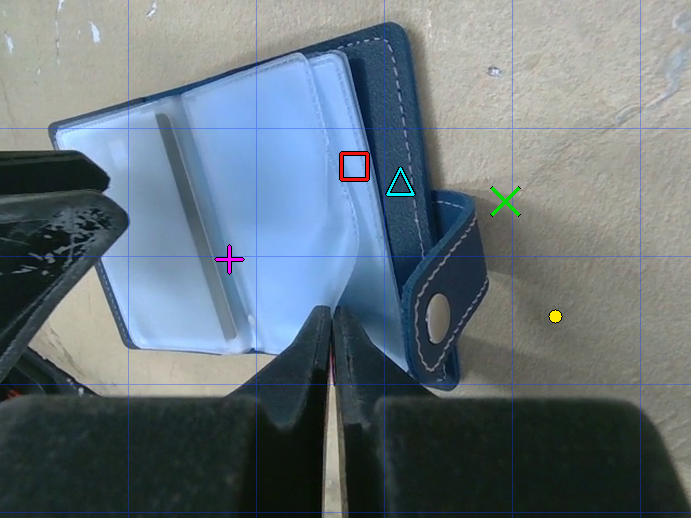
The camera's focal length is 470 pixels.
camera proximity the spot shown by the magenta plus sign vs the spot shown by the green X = the spot shown by the green X
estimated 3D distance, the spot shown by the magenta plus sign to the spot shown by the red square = 0.066 meters
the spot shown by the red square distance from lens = 0.125 meters
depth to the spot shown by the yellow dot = 0.118 meters
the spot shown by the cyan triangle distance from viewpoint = 0.121 meters
